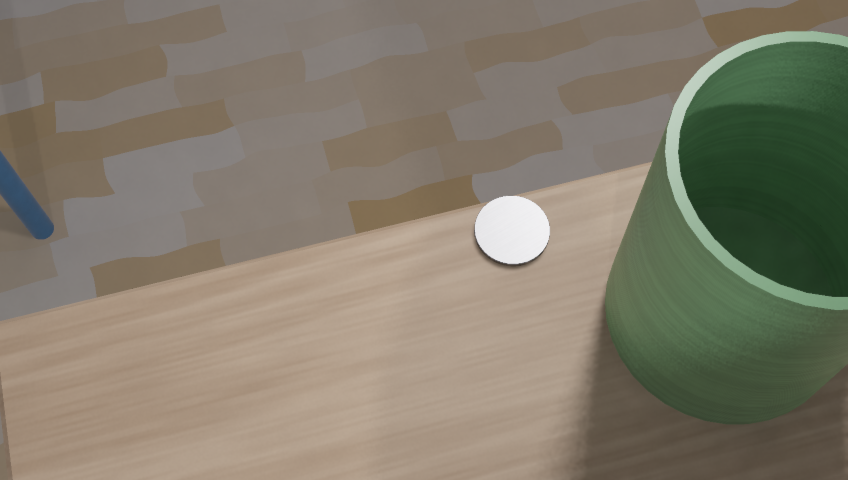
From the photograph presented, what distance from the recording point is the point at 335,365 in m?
0.340

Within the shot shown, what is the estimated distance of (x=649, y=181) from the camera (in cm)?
28.1

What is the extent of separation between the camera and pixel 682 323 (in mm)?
285

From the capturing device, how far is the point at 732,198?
35.1cm

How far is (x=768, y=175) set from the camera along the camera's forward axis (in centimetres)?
33.4

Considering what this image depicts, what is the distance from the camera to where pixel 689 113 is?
27.9cm

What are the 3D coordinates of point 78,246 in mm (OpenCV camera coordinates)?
(-412, 8, 1325)

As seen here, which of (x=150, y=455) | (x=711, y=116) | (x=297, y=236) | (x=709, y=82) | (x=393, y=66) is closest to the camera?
(x=709, y=82)

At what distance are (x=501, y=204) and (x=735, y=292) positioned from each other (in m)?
0.118

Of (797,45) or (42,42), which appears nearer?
(797,45)

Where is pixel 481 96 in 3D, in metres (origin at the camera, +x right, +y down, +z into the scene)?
(0.073, -0.182, 1.409)

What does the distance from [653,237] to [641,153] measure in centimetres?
112.3

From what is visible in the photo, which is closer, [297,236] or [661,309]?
[661,309]

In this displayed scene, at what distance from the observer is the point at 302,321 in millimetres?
346

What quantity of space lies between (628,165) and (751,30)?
0.870ft

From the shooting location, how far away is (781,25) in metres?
1.453

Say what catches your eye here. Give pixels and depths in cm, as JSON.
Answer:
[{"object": "coin", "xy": [512, 230], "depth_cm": 35.6}]

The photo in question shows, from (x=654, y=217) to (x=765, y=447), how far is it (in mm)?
97
